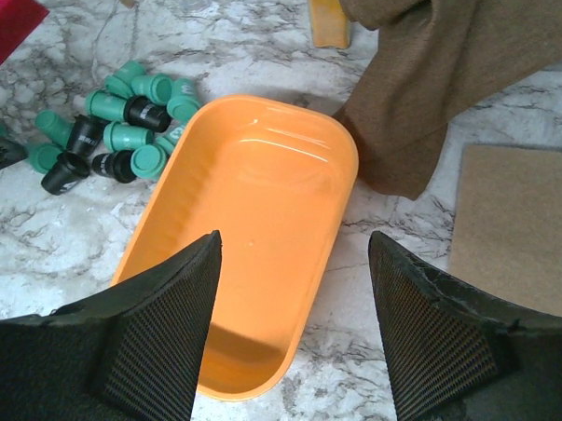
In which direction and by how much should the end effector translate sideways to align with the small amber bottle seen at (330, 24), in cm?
right 3.7 cm
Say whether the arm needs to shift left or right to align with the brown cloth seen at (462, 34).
right
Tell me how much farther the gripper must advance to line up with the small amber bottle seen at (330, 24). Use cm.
30.5 cm
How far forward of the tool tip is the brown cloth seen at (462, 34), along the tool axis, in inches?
7.9 in
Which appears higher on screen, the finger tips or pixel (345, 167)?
pixel (345, 167)
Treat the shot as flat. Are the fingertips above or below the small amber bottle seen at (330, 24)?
below
